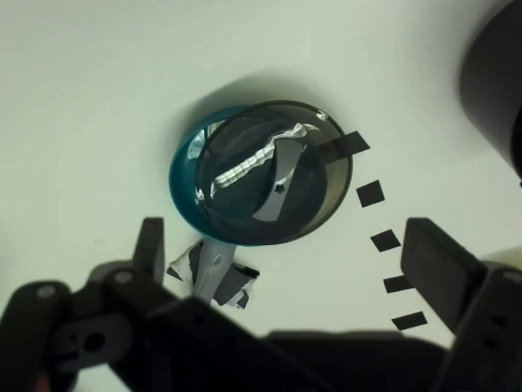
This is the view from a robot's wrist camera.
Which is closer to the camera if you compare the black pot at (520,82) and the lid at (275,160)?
black pot
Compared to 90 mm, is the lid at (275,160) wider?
Yes
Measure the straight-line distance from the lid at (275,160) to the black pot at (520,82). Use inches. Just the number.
5.2
